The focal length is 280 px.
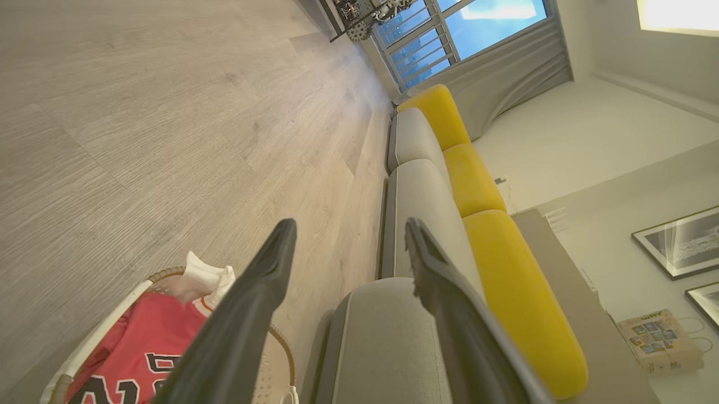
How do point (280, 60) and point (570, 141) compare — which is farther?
point (570, 141)

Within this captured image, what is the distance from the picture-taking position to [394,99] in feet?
11.836

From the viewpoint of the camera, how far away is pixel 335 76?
187.7cm

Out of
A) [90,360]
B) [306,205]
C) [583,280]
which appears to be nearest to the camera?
[90,360]

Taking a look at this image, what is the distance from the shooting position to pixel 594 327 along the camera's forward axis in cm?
132.4

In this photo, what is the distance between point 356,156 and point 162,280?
1.334 metres

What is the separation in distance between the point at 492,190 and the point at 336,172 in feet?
4.725

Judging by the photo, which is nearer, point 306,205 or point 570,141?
point 306,205

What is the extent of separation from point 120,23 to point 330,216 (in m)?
0.813

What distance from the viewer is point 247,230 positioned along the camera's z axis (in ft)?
2.289

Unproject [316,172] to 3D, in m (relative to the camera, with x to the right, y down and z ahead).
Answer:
(-0.167, -0.082, 1.130)

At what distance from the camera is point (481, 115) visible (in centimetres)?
344.3

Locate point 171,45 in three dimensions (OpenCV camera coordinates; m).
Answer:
(-0.490, -0.388, 0.705)

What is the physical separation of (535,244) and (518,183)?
2.577 feet

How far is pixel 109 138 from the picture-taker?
19.39 inches

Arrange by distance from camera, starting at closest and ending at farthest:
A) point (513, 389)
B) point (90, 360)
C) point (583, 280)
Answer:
point (513, 389)
point (90, 360)
point (583, 280)

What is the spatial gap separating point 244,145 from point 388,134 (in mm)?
1970

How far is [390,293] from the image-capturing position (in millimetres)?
711

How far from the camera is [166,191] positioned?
0.552m

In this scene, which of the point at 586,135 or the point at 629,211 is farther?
the point at 586,135

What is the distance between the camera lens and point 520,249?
5.316 feet

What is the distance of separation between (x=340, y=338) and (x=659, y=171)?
8.820 ft

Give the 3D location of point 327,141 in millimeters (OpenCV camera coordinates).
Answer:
(-143, -248, 1340)
